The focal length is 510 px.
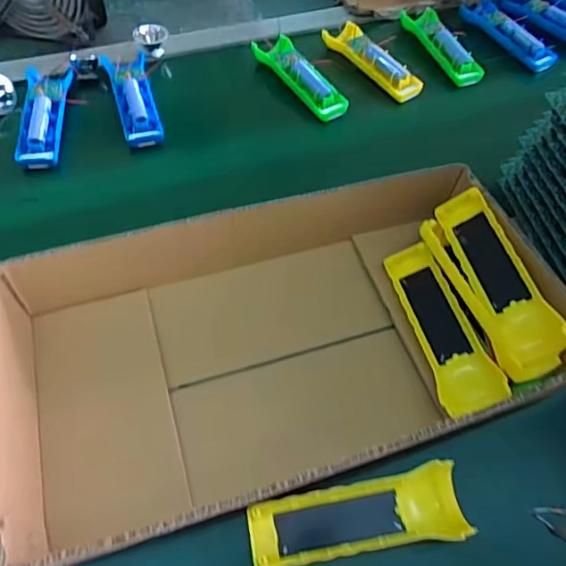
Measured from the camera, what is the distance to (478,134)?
0.549 m

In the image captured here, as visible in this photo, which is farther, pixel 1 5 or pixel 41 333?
pixel 1 5

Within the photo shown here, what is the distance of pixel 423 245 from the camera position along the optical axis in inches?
18.27

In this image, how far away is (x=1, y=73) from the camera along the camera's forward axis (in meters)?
0.615

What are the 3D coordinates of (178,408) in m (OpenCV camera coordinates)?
(-0.084, 0.101, 0.415)

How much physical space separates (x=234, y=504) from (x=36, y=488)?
153 millimetres

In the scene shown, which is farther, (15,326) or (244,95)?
(244,95)

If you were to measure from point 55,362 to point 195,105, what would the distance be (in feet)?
1.401

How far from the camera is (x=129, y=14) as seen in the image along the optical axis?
0.728 metres

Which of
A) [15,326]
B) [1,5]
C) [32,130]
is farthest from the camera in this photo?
[1,5]

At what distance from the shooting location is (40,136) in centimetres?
56.1

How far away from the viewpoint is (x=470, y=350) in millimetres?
419

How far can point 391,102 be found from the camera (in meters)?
0.667

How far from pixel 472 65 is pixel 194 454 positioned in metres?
0.578

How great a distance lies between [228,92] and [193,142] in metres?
0.083

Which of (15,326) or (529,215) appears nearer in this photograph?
(15,326)

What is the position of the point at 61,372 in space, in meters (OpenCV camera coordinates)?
(-0.182, 0.074, 0.421)

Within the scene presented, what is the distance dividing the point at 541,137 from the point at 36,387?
494mm

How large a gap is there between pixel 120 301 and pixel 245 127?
33.4cm

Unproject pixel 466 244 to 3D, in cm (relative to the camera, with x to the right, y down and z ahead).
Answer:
(16.1, -3.4, 45.0)

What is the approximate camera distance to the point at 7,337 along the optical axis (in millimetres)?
378

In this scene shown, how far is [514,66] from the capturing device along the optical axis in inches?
27.45

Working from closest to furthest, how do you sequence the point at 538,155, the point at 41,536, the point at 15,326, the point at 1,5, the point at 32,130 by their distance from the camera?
the point at 41,536
the point at 15,326
the point at 538,155
the point at 32,130
the point at 1,5
